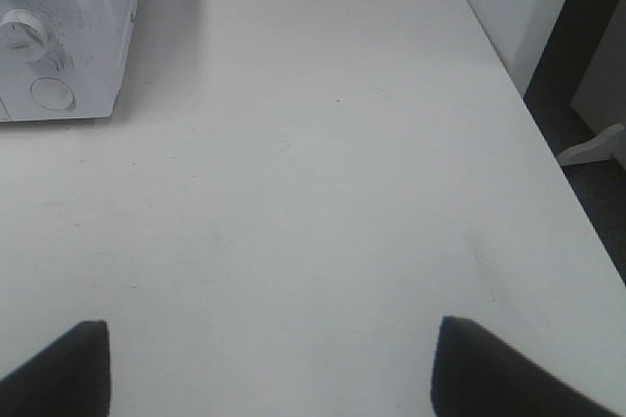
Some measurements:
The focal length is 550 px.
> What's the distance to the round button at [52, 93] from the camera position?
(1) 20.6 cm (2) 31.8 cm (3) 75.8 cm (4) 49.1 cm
4
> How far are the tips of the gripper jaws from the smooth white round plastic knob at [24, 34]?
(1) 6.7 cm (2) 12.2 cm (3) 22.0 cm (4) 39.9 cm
4
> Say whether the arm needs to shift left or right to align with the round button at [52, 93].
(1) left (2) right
1
